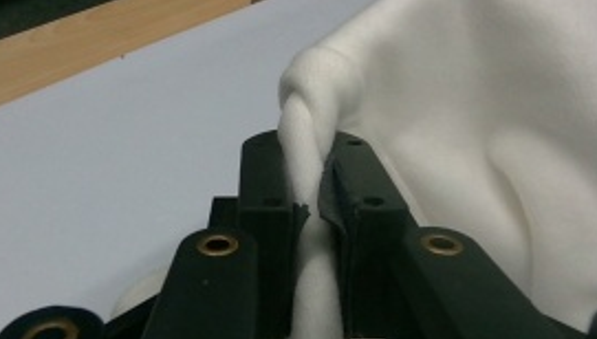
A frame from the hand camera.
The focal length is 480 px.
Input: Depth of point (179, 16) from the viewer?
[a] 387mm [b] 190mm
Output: [a]
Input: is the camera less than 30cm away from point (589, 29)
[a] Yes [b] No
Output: [a]
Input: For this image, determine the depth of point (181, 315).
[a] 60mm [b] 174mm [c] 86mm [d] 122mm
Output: [a]
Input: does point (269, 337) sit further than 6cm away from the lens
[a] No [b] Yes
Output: [b]
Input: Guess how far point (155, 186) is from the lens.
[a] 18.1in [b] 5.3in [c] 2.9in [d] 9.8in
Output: [d]
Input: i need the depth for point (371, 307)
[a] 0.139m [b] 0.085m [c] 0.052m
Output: [b]
